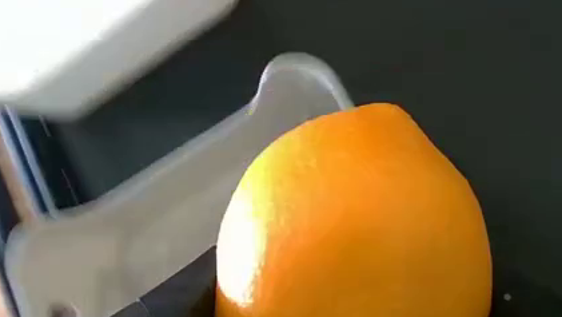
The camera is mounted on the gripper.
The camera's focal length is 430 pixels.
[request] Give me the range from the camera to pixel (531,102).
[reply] 22.3cm
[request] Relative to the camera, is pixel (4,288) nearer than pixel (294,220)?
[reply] No
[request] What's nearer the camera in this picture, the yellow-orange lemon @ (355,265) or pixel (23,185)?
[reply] The yellow-orange lemon @ (355,265)
